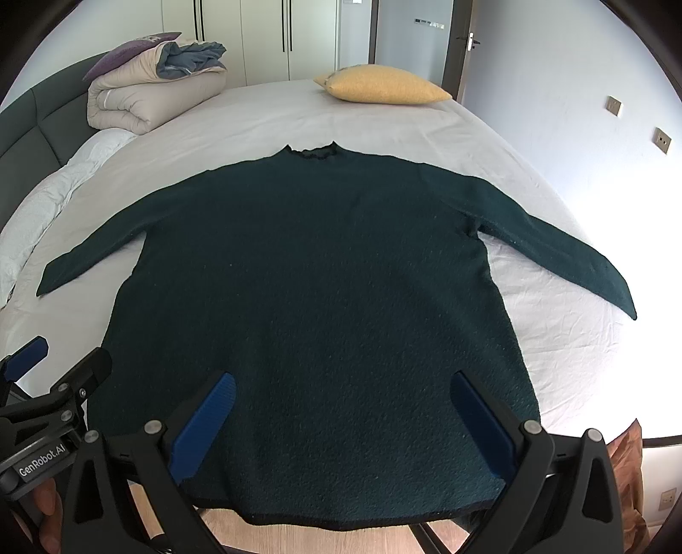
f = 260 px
The 3D distance between the spot at column 249, row 503 and the spot at column 339, row 161 comes to 17 inches.
The real-world distance between the spot at column 171, row 267 and the spot at column 354, row 410 is approximately 9 inches.
From the look of it, the spot at column 433, row 237 is 11 inches from the camera.
As the crow flies, the spot at column 432, row 275 to the spot at column 433, row 237 is 2 inches.
